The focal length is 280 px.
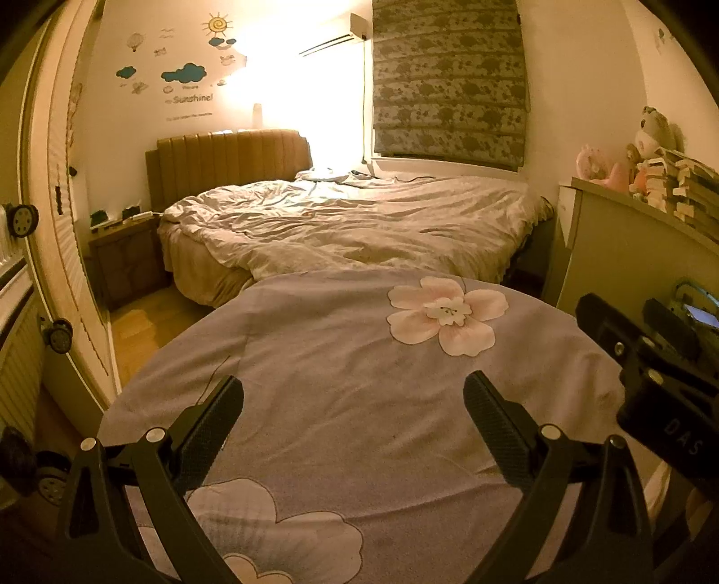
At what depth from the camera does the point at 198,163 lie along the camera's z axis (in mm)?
1708

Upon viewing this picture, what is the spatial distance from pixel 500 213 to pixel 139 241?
6.855ft

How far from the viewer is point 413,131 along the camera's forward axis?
177.0cm

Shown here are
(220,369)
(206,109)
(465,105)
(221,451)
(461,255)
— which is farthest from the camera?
(206,109)

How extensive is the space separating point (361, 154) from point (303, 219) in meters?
1.327

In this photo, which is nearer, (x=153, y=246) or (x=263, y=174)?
(x=153, y=246)

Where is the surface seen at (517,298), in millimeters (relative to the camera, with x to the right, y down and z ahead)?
(226, -3, 332)

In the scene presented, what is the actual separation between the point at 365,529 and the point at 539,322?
0.966 feet

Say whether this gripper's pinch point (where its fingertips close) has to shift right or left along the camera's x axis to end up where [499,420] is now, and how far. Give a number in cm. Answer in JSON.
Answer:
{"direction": "right", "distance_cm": 5.0}

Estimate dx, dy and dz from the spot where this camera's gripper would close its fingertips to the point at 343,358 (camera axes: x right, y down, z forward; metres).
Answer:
(-0.008, 0.020, 0.130)

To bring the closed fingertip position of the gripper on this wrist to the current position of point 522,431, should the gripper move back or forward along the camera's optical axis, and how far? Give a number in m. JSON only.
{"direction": "back", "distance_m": 0.064}

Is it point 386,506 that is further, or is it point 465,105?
point 465,105

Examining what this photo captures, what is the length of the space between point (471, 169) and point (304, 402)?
6.259 feet

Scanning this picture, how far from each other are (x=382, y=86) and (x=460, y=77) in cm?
66.7

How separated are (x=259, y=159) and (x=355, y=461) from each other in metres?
2.507

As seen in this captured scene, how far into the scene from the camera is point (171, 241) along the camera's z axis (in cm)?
131.4

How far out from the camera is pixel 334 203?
164.8 cm

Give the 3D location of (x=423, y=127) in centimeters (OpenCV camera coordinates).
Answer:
(52.1, -127.9, 170.5)

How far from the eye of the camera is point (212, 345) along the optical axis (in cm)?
26.2

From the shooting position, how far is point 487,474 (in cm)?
14.5

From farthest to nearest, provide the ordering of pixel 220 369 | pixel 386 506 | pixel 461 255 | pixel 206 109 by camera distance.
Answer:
pixel 206 109 → pixel 461 255 → pixel 220 369 → pixel 386 506

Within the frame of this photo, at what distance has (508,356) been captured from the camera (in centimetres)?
24.3

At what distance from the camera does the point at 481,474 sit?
0.146 m

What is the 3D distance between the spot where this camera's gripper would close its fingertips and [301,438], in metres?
0.092

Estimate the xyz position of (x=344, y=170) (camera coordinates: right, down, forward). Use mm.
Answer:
(-70, -1139, 2233)

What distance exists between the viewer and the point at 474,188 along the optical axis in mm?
1391

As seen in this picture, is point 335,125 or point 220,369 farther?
point 335,125
